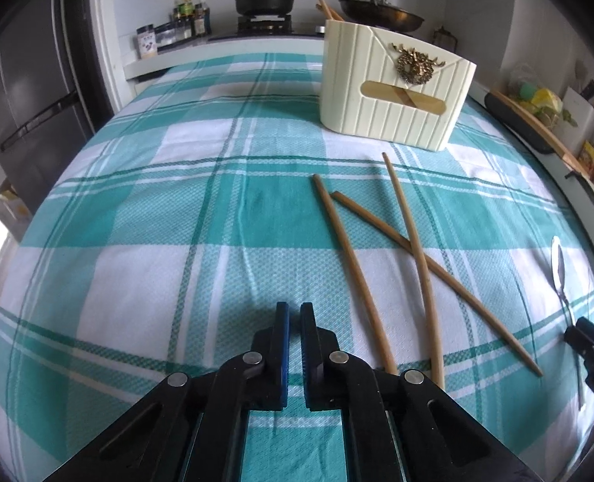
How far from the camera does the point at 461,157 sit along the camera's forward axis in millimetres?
249

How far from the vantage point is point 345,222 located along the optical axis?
6.59 inches

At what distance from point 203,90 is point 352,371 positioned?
0.437m

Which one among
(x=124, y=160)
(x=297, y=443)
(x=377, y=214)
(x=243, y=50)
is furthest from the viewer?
(x=243, y=50)

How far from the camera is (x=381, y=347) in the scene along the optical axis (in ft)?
0.375

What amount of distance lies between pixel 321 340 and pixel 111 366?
0.122 metres

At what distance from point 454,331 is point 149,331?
182 mm

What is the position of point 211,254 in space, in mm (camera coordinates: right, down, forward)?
(-54, 8, 145)

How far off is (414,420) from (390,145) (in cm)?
25.7

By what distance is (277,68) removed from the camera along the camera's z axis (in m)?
0.418

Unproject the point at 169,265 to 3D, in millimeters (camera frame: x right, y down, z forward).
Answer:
(-81, 15, 139)

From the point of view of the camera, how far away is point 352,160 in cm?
21.2

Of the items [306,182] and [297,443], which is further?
[306,182]

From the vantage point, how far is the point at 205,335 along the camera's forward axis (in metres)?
0.115

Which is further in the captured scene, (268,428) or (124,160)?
(124,160)

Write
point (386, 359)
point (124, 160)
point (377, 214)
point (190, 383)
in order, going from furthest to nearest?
point (124, 160) > point (377, 214) > point (386, 359) > point (190, 383)

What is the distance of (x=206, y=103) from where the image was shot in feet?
0.959

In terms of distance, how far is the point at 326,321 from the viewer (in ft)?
0.409

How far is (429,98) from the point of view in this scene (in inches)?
7.55

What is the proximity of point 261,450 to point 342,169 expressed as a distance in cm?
21.1

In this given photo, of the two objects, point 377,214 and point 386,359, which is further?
point 377,214

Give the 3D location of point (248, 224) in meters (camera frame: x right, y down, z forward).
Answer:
(-0.033, -0.011, 0.161)
